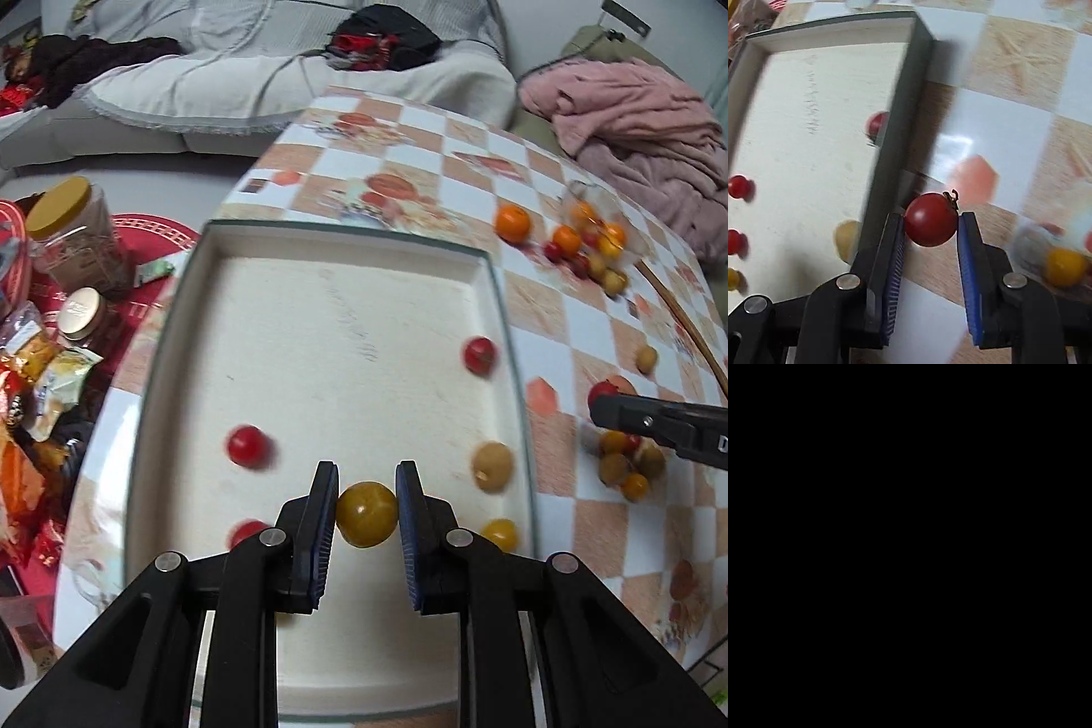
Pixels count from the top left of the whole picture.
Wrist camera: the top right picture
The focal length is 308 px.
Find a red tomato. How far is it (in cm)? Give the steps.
Pixel: (932, 226)
Endpoints: (930, 193), (934, 247)
Apparent size = √((934 - 930)² + (247 - 193)²) = 54 px
Actual size ≈ 2.2 cm
Distance = focal length × actual size / apparent size = 308 × 2.2 / 54 = 12.5 cm
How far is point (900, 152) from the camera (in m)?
0.193
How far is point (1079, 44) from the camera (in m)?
0.181
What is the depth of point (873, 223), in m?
0.175
